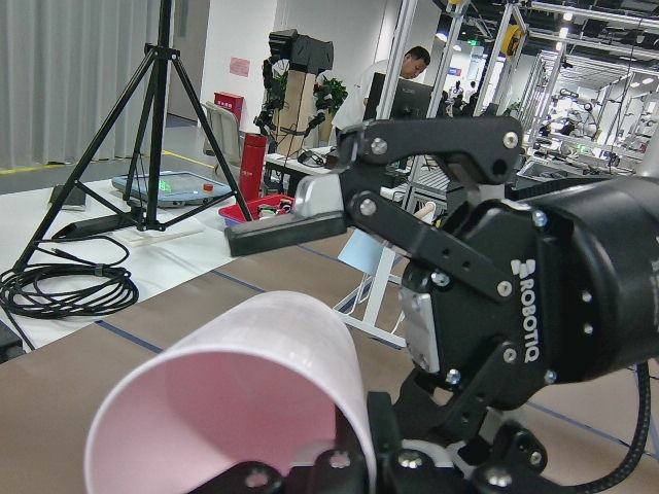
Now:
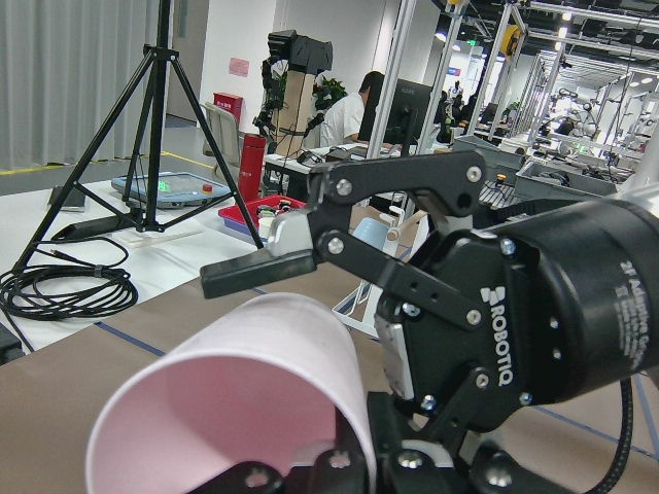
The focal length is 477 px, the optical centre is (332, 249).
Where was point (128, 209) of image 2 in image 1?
[128, 208]
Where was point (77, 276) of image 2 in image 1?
[78, 274]
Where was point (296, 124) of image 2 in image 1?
[296, 123]
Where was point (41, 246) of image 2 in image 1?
[42, 245]
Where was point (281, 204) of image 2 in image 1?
[282, 203]
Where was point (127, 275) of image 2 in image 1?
[127, 274]
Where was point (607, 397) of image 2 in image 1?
[607, 396]
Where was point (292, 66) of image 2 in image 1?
[293, 65]
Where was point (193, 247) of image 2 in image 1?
[193, 246]
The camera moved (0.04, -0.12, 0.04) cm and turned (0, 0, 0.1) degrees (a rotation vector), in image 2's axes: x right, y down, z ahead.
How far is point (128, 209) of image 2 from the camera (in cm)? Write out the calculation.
Match in image 1: (128, 208)
Lens distortion: small
Without the rotation = (128, 208) rotated by (0, 0, -0.1) degrees = (128, 208)
Shift in y = 208 - 209 = -1 px, too small to triangulate
Depth by eye ≈ 117.1 cm
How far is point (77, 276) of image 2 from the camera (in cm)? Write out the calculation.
Match in image 1: (78, 274)
Lens distortion: small
Without the rotation = (78, 274) rotated by (0, 0, -0.1) degrees = (78, 274)
Shift in y = 274 - 276 = -2 px, too small to triangulate
Depth by eye ≈ 88.2 cm
